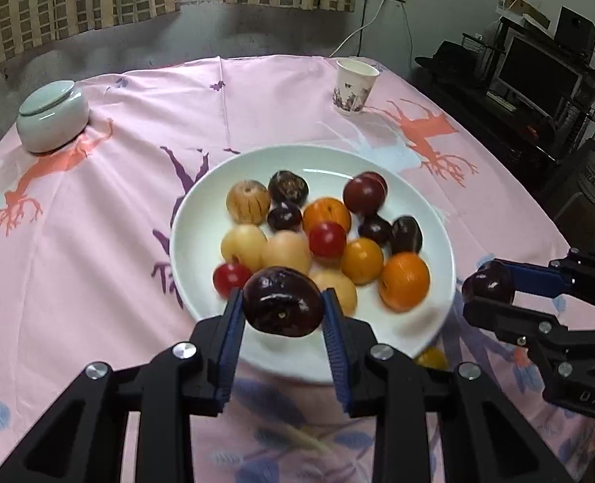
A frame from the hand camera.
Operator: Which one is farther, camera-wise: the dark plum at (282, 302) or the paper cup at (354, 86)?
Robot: The paper cup
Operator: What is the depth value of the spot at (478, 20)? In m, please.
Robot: Roughly 0.955 m
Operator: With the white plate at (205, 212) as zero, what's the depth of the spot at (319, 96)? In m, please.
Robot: Roughly 0.220 m
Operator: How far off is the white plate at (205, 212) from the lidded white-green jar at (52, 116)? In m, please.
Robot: Roughly 0.319 m
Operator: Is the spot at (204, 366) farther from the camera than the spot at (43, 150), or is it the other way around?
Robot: The spot at (43, 150)
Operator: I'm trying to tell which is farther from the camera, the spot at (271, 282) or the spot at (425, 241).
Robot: The spot at (425, 241)
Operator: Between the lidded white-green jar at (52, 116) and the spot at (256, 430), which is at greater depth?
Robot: The lidded white-green jar at (52, 116)
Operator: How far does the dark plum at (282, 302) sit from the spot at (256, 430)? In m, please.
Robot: Roughly 0.131 m
